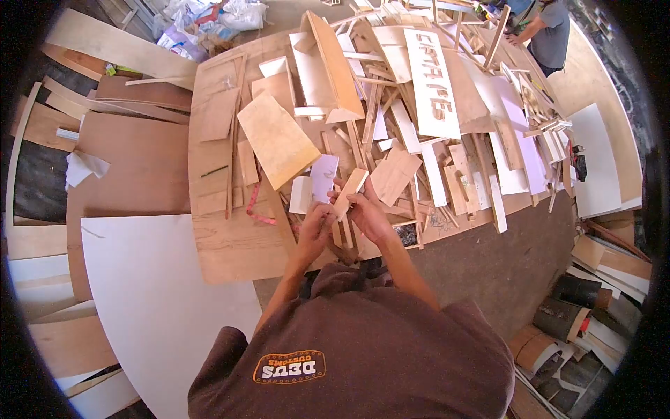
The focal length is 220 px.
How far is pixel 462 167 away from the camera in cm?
73.1

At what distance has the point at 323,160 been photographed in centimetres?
75.0

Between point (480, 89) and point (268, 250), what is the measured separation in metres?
1.145

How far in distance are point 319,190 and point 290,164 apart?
159 mm

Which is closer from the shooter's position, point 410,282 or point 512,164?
point 410,282

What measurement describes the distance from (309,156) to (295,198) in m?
0.178

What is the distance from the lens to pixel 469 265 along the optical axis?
58.92 inches

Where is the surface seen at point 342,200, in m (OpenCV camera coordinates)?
(0.021, -0.003, 0.474)

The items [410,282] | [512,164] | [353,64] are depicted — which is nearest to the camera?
[410,282]

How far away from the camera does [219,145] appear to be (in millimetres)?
802

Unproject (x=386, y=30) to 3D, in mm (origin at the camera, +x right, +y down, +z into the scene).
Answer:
(232, -736, 683)

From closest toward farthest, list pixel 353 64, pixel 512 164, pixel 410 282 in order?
pixel 410 282 → pixel 512 164 → pixel 353 64

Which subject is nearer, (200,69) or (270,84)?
(270,84)

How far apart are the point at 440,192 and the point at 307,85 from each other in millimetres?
620

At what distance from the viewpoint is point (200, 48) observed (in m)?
1.405

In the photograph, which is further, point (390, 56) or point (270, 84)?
point (270, 84)

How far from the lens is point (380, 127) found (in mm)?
756

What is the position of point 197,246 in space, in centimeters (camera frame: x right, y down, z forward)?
(-58.4, 19.5, 78.1)

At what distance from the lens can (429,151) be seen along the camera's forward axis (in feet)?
2.386

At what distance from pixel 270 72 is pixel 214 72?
0.390 meters

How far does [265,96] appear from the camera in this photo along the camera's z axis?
2.475ft

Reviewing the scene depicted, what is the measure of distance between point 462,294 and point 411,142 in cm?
161.7

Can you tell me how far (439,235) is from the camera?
737mm
